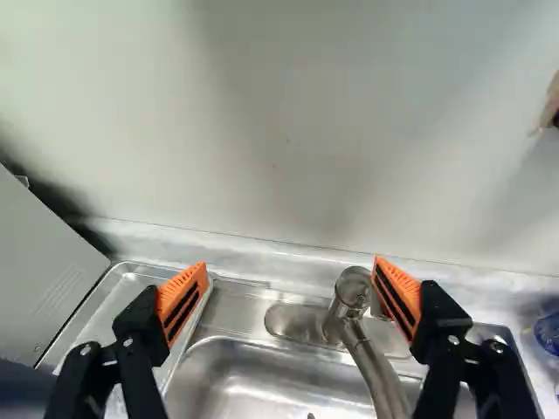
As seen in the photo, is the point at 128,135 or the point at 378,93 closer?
the point at 378,93

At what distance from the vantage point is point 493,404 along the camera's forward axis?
0.266ft

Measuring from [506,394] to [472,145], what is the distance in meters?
0.223

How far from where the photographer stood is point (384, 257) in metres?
0.370

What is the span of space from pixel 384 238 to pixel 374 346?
0.561 feet

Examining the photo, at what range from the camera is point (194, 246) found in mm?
414

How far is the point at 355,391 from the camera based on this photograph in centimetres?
40.7

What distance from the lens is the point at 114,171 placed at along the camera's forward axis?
0.333 meters

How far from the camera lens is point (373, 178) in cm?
26.1

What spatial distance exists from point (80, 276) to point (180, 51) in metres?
0.431

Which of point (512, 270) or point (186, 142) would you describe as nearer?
point (186, 142)

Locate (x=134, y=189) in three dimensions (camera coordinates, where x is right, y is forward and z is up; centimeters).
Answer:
(-26.4, 35.8, 4.9)

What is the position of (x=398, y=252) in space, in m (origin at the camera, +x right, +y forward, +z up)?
(0.193, 0.360, -0.060)

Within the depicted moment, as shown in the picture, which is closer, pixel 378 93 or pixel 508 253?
pixel 378 93

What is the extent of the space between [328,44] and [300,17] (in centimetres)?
3.0

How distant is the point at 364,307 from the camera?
0.251m

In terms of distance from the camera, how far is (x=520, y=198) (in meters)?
0.245
